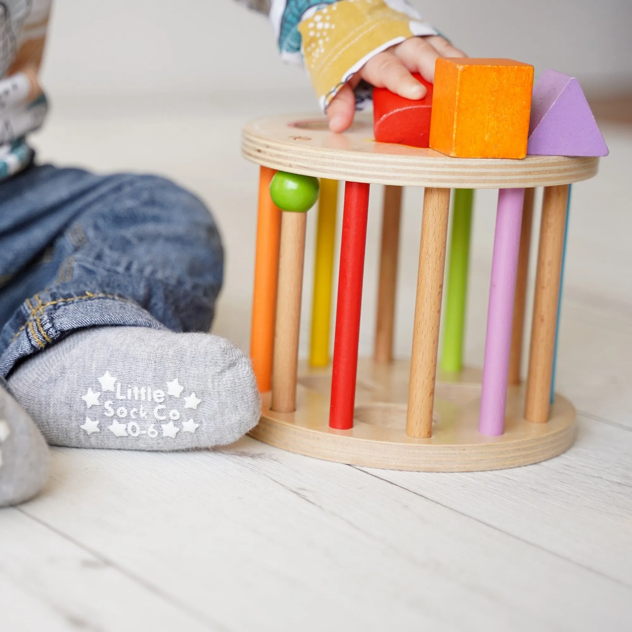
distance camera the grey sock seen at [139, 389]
Roughly 0.605m from the viewpoint.
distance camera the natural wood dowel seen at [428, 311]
Roughly 0.610m from the viewpoint.
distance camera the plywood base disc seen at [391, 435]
Roughly 0.631m from the viewpoint.
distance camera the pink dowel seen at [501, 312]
Roughly 0.622m from the viewpoint.
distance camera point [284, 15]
Roughly 0.732m from the viewpoint.
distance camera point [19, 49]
Roughly 0.785m from the viewpoint.
